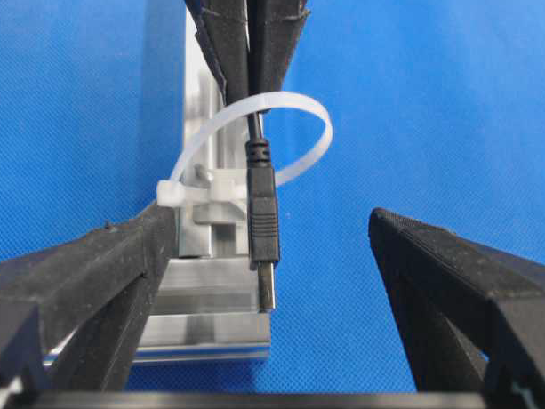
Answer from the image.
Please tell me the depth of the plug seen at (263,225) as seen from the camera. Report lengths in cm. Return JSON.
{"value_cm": 14.8}
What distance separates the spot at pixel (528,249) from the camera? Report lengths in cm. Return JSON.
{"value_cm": 22.1}
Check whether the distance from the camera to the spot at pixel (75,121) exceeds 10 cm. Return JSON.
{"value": true}
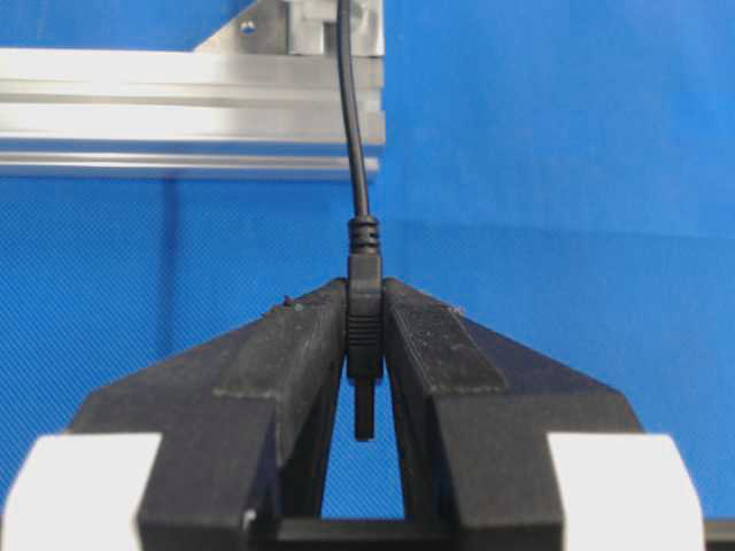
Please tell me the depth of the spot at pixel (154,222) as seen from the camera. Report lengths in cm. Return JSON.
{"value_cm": 22.9}
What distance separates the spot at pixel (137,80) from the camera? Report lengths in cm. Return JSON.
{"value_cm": 21.7}
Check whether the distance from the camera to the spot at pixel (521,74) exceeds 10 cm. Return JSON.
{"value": true}
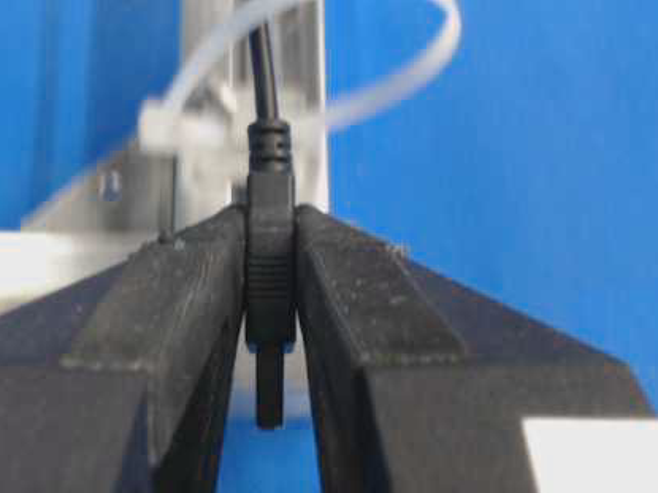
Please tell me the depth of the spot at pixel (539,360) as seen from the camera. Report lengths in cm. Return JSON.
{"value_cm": 7.8}
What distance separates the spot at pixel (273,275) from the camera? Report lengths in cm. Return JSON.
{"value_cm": 15.0}
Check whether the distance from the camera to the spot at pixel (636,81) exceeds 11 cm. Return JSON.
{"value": true}
